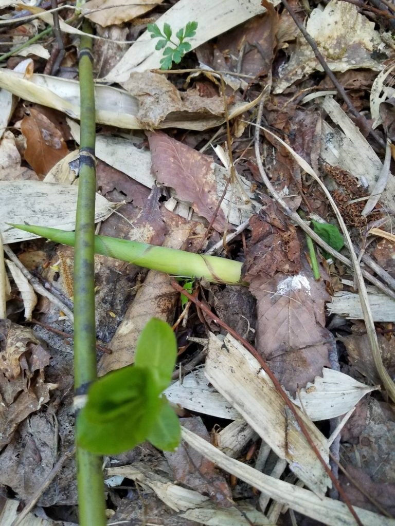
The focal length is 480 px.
**Question:** camera to the reddish brown leaf near <286, 303> distance pls
A) 163 mm
B) 241 mm
**Answer:** B

**Question:** What's the distance between the pair of green leaves near <133, 399> and the green bamboo stem near <152, 256>?
A) 131 mm
B) 92 mm
**Answer:** B

**Question:** Tell me the distance from the camera to the pair of green leaves near <133, 399>.
A) 41 mm
B) 177 mm
C) 85 mm
D) 20 mm
**Answer:** B

